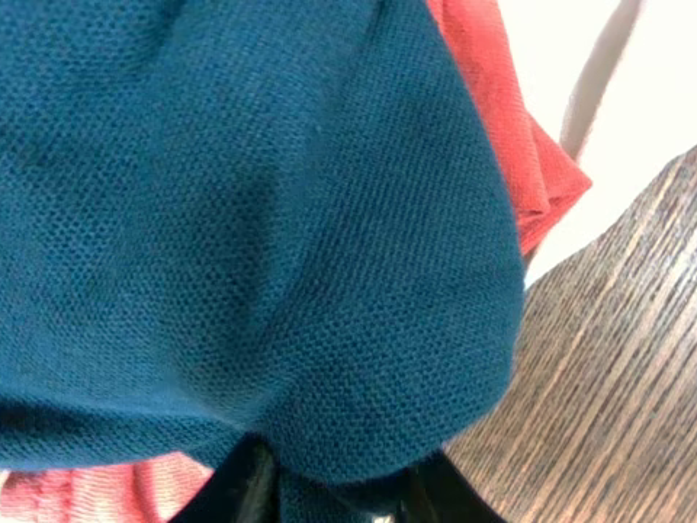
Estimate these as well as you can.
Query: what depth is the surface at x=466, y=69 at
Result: About 0.084 m
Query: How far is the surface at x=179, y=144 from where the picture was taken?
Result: About 0.068 m
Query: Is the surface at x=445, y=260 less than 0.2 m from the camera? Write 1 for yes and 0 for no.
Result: 1
